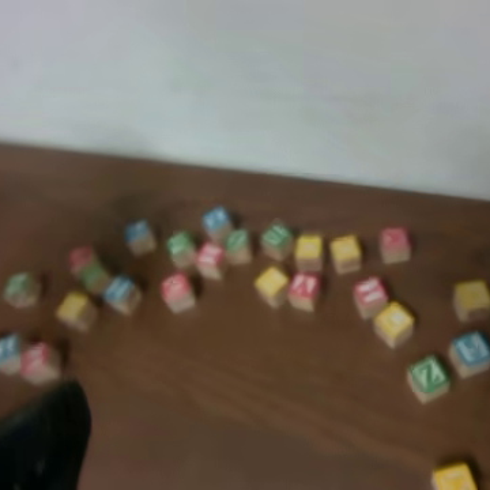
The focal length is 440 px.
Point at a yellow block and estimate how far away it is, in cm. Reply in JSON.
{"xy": [271, 281], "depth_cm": 52.3}
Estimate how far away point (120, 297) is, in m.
0.543
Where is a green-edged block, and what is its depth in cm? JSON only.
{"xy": [429, 374], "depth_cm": 43.0}
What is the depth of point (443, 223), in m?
0.569
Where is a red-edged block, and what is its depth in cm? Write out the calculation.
Pixel: (372, 297)
Endpoints: (362, 281), (378, 312)
Size in pixels = sqrt((378 - 362)^2 + (312 - 281)^2) = 35 px
True size ≈ 3.9 cm
Depth = focal length * true size / size in pixels = 440 * 3.9 / 35 = 49.0 cm
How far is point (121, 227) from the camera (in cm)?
65.8
